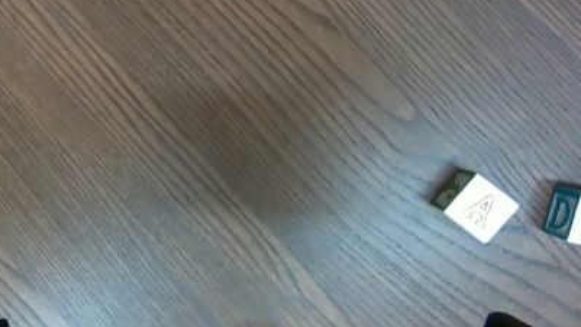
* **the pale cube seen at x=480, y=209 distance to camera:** 29.1 centimetres.
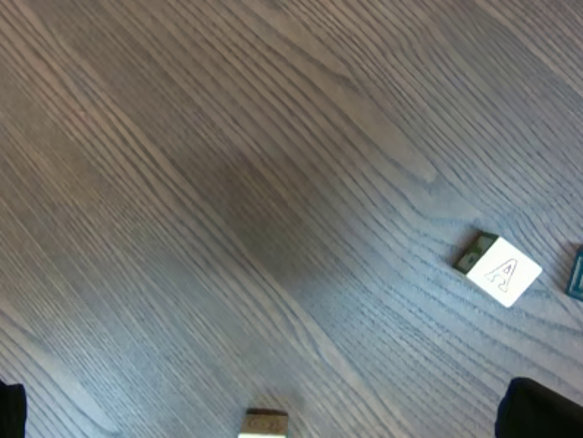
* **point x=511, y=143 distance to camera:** 30.6 centimetres.
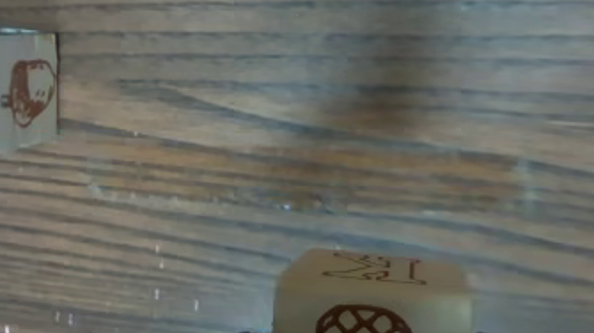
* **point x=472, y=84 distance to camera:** 15.5 centimetres.
